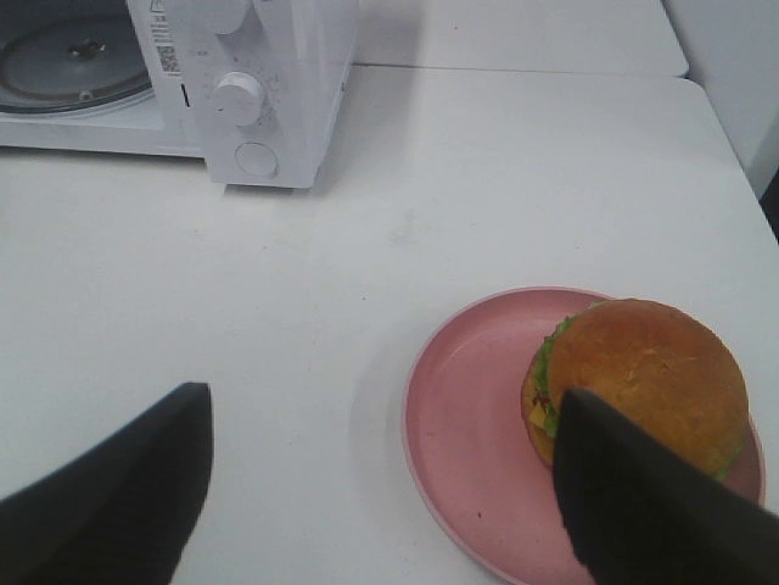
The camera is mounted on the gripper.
[request] Flicking between left and right images of a stereo camera here, which would appear to jump less: the round button located at (256, 159) or the burger located at (642, 354)?
(A) the burger
(B) the round button
[reply] B
[request] If the burger located at (642, 354) slid steadily leftward across the picture while the round button located at (256, 159) stayed put, would their side-to-side gap shrink at first?
(A) yes
(B) no
[reply] A
[request] If motion from the round button located at (256, 159)'s position to the burger located at (642, 354)'s position continued one more equal step, would it end up to the left or right of the burger located at (642, 354)?
(A) right
(B) left
[reply] A
[request] Suppose a radar at the camera lens pinged once. Would the echo off the round button located at (256, 159) arrive before the echo off the burger located at (642, 354)?
(A) no
(B) yes
[reply] A
